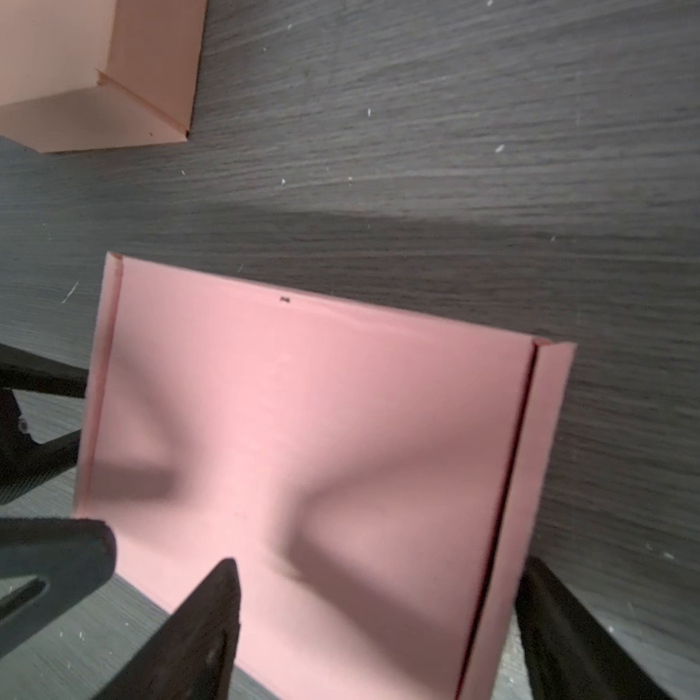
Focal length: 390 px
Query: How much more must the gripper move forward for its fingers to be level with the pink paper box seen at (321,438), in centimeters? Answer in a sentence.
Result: Moving straight along its axis, the tool tip reaches the level of the pink paper box seen at (321,438) after 1.9 cm.
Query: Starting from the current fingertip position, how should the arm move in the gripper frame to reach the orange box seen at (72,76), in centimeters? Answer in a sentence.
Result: Reaching the orange box seen at (72,76) means the fingers travel 12.8 cm left, 11.1 cm up and 13.9 cm forward.
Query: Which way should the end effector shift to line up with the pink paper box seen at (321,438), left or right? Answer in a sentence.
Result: Compared with the jaws, the pink paper box seen at (321,438) is off to the left.
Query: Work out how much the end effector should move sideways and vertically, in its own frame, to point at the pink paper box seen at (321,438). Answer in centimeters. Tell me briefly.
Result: Go 1.4 cm left and 2.4 cm up.
